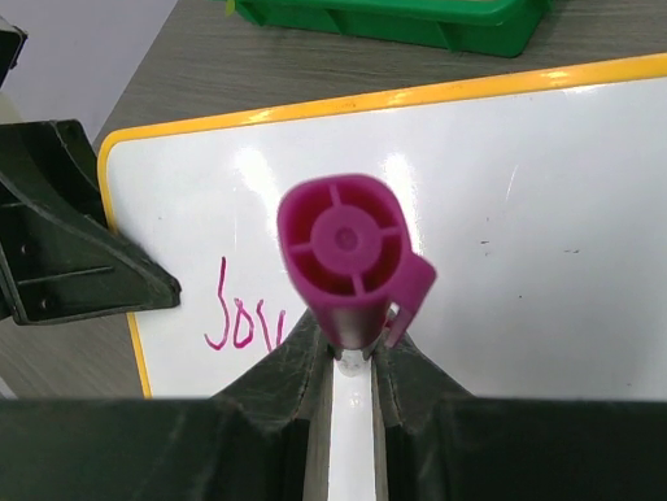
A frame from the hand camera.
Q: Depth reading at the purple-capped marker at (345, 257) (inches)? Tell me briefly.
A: 2.1 in.
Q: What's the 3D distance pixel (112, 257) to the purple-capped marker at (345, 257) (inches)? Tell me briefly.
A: They're about 9.1 in apart.
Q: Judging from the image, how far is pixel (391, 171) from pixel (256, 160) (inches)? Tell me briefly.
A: Around 2.5 in.
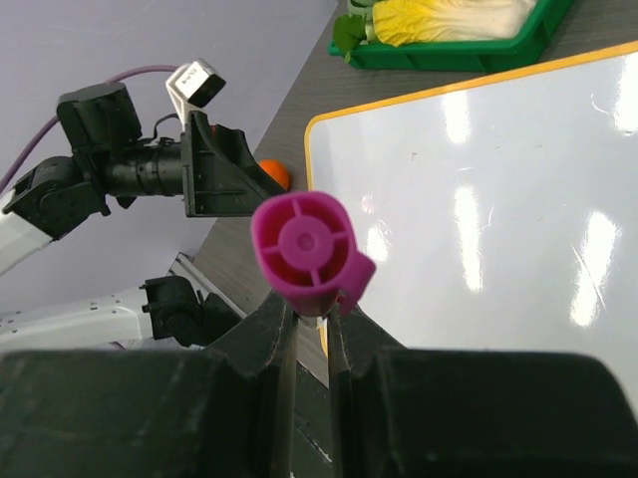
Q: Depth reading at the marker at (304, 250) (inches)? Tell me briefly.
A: 2.8 in.
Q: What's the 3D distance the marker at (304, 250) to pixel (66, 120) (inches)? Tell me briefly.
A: They're about 15.9 in apart.
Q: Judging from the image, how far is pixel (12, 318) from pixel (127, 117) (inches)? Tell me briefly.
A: Around 11.8 in.
